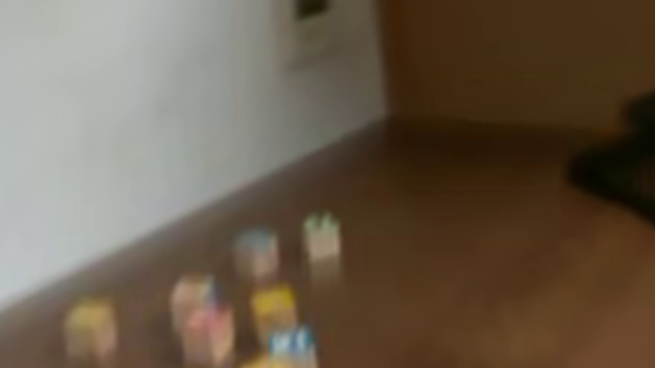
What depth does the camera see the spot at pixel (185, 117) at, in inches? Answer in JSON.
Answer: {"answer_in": 34.3}
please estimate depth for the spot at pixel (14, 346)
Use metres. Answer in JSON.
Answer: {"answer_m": 0.668}
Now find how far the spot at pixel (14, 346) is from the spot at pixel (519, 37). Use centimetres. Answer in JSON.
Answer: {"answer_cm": 78.3}
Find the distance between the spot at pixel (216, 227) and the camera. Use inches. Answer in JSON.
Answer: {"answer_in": 35.3}
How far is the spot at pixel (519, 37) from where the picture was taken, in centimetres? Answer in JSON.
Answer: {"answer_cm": 106.8}
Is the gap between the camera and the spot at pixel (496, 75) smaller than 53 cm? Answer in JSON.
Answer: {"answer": false}
